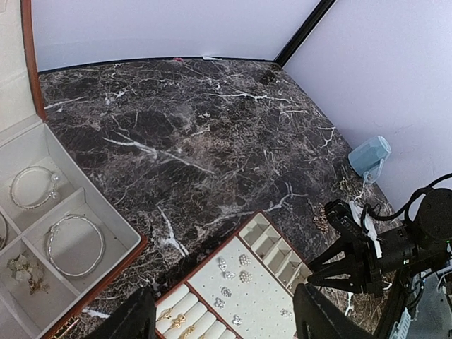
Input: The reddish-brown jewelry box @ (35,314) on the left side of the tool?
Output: Yes
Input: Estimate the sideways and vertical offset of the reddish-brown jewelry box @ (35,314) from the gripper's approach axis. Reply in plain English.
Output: To line the gripper up with the reddish-brown jewelry box @ (35,314) in its own frame, it should move 0.180 m to the left and 0.103 m down.
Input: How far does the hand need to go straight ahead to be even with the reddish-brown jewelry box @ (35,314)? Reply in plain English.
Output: The fingertips would come level with the reddish-brown jewelry box @ (35,314) after a forward move of 0.023 m.
